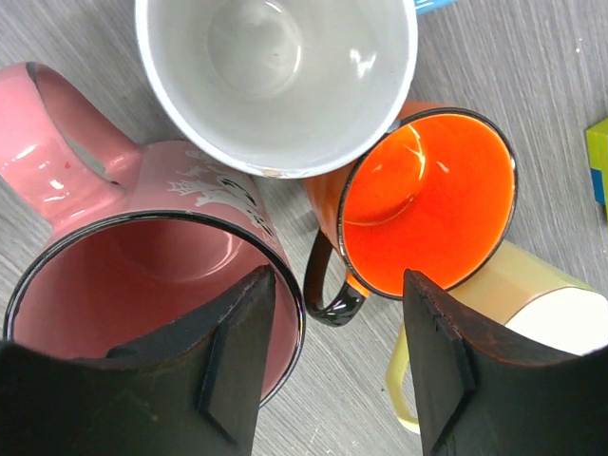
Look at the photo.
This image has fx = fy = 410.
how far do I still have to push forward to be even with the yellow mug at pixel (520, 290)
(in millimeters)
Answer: 16 mm.
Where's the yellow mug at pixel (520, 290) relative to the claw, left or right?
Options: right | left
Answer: right
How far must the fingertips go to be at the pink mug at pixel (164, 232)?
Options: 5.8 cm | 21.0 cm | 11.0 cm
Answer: 11.0 cm
